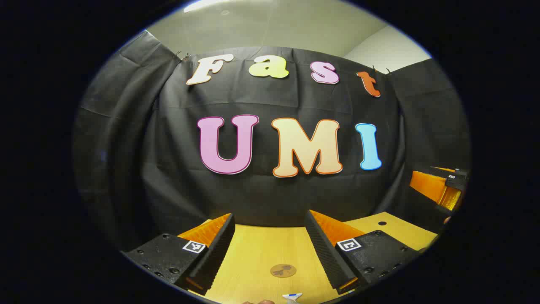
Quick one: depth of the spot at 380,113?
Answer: 61.6 centimeters.
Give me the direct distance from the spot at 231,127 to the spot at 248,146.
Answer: 13.2 centimeters.
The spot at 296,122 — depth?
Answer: 61.3 centimeters.
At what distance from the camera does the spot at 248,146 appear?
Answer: 59.8 centimeters.
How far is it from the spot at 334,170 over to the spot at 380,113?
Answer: 56.7 centimeters.
